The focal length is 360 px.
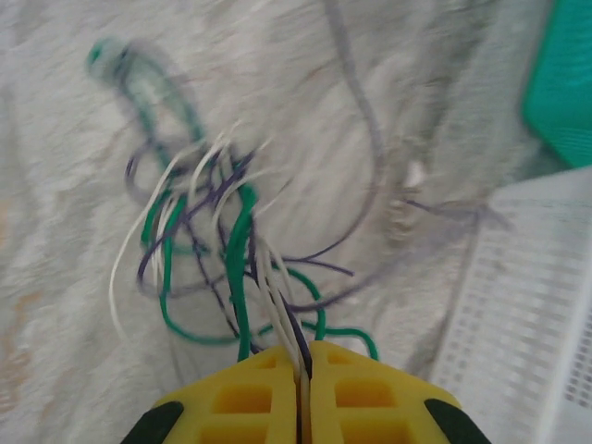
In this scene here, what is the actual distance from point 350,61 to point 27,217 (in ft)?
0.625

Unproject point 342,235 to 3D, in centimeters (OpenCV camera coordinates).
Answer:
(3.0, 0.9, 24.1)

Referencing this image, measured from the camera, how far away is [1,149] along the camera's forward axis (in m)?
0.140

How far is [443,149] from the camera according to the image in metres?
0.284

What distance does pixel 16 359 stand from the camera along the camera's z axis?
15.3cm

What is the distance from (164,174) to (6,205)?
2.48 inches

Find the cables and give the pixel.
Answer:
(242,227)

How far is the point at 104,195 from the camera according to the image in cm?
16.2

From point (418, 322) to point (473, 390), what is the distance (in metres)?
0.061

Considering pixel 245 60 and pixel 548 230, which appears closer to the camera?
pixel 245 60

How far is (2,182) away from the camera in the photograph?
142 millimetres

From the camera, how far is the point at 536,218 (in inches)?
10.46

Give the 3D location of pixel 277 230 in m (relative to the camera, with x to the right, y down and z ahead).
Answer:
(-0.012, 0.005, 0.213)

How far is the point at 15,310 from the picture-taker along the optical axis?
150 mm

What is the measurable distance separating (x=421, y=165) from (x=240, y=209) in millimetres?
150

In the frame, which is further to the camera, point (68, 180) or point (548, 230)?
point (548, 230)

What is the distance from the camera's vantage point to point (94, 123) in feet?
0.511

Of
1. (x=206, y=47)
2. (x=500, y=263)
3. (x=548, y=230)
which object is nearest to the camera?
(x=206, y=47)
